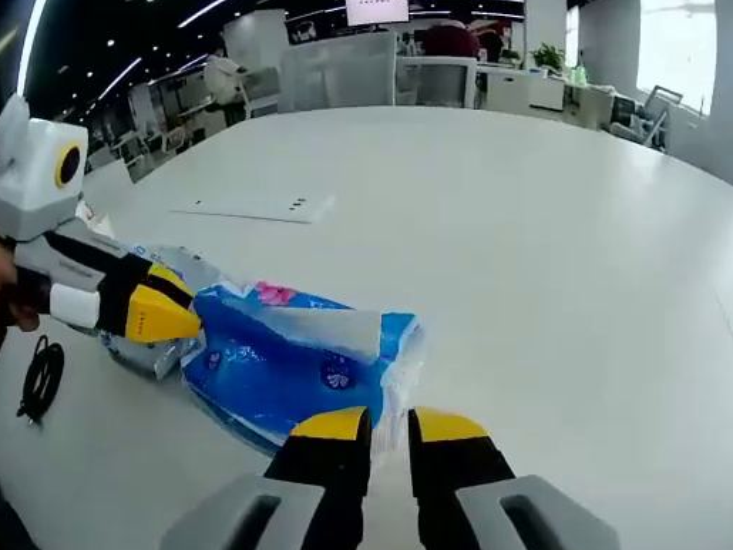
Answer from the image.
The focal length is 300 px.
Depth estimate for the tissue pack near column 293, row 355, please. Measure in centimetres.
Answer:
15.4 cm
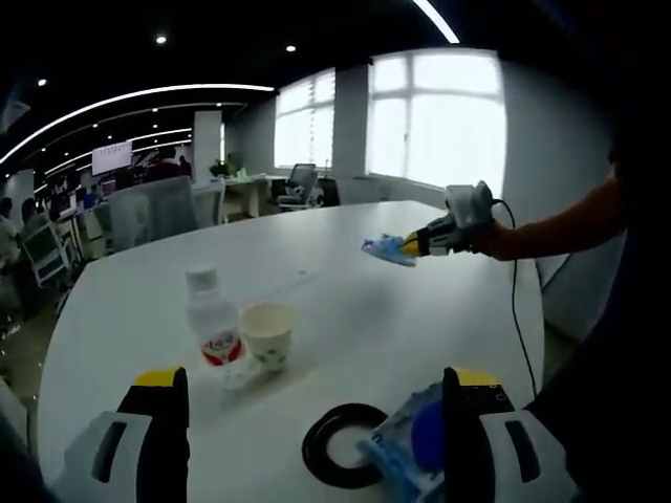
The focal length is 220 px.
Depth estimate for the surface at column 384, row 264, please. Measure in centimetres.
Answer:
57.8 cm
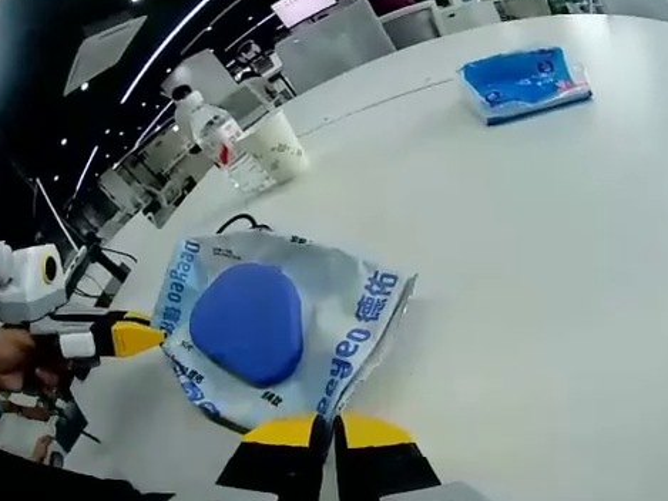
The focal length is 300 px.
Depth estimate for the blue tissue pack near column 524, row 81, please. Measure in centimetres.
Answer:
23.3 cm
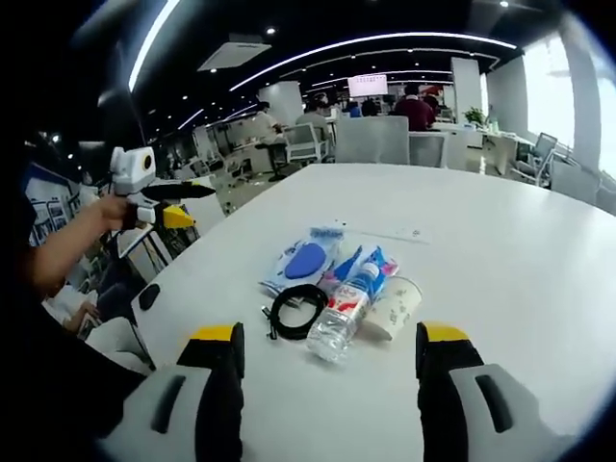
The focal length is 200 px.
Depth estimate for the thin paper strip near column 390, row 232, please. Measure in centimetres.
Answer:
51.5 cm
